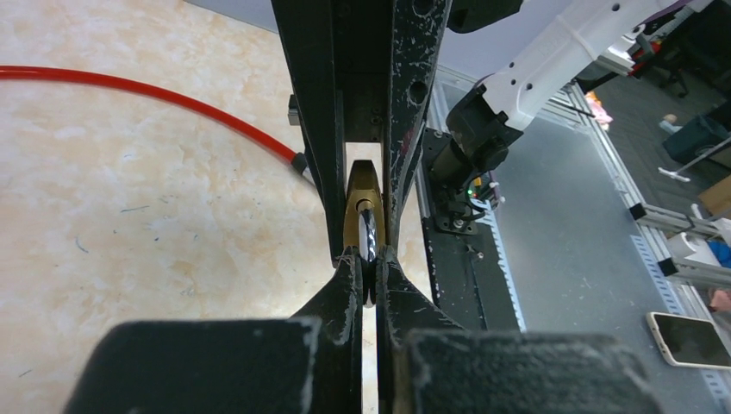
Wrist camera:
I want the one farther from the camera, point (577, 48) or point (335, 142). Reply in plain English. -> Point (577, 48) is more distant.
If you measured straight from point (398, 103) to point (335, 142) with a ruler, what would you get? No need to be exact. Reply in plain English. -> Somewhere around 31 millimetres.
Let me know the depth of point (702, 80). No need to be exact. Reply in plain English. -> The camera is 4219 millimetres from point (702, 80).
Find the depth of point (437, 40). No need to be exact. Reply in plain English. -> The camera is 144 millimetres from point (437, 40).
